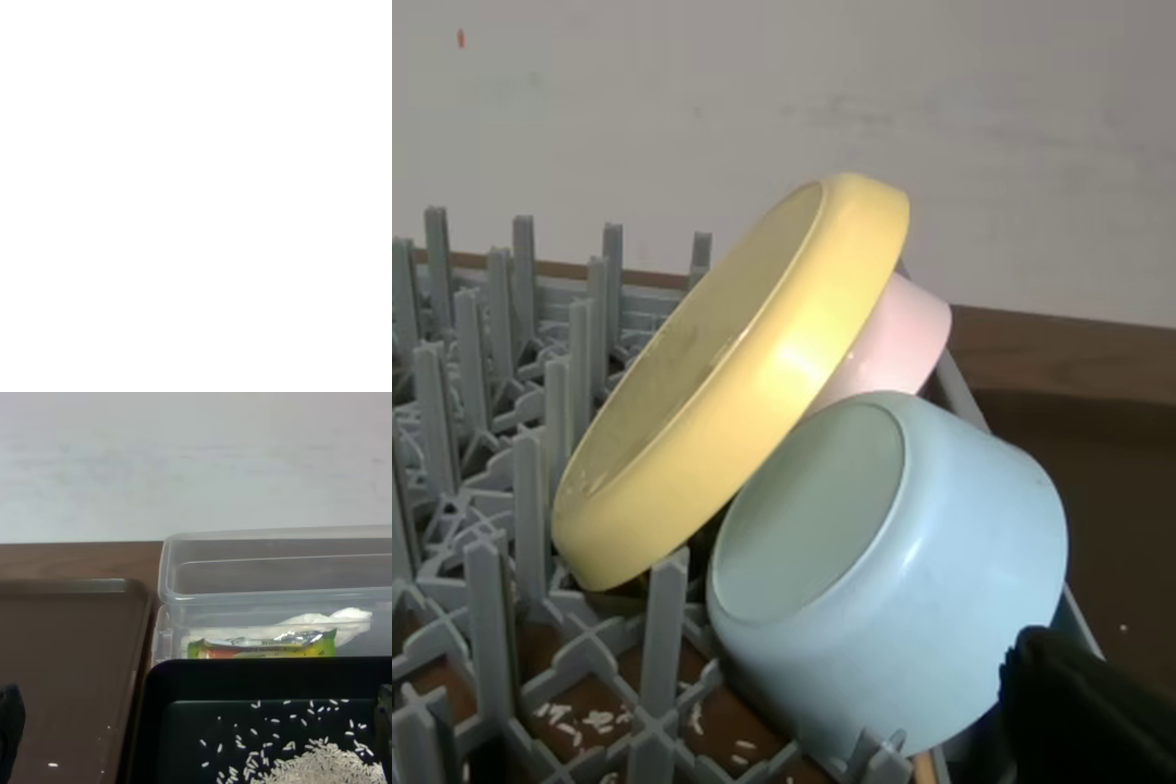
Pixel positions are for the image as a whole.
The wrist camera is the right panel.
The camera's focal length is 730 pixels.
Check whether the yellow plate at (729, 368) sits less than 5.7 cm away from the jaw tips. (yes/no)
No

